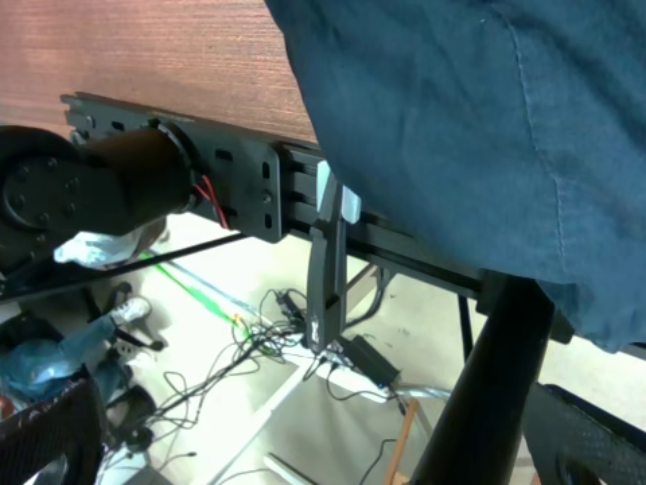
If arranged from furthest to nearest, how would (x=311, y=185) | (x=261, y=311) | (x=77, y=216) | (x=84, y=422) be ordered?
(x=261, y=311) → (x=311, y=185) → (x=77, y=216) → (x=84, y=422)

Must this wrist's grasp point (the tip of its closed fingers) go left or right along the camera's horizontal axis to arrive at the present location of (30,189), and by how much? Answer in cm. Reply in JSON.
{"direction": "left", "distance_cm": 14.0}

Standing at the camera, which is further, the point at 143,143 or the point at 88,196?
the point at 143,143

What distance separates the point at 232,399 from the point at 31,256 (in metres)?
2.09

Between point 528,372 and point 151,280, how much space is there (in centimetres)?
219.4

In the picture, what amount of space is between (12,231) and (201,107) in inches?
6.07

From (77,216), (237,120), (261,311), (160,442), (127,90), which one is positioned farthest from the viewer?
(160,442)

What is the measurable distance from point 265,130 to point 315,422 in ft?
5.77

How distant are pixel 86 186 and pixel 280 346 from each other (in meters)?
1.59

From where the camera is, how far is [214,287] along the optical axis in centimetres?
189.6

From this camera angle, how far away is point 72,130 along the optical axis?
16.63 inches

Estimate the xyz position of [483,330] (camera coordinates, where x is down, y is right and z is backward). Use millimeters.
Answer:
(35, 64, -174)

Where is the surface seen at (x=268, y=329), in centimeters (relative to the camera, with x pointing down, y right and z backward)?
(34.9, -21.9, -175.9)

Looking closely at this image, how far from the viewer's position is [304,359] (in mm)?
1692

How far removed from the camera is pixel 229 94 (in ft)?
0.96

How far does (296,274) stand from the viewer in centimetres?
156.9

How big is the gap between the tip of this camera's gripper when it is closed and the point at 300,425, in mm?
1971

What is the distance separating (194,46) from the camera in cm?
29.1

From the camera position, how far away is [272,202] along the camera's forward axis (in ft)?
0.90

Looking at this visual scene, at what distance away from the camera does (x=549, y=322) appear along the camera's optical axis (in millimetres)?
180

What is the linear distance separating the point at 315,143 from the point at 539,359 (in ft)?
0.57

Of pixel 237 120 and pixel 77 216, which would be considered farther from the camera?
pixel 237 120

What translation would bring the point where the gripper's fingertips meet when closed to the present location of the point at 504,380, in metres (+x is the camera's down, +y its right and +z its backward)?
(0.012, 0.061, -0.052)

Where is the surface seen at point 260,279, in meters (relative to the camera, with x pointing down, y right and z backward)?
(0.144, -0.242, -1.697)

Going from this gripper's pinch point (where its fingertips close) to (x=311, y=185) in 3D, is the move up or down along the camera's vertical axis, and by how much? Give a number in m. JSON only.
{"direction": "up", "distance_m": 0.069}

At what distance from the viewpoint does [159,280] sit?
210.0 centimetres
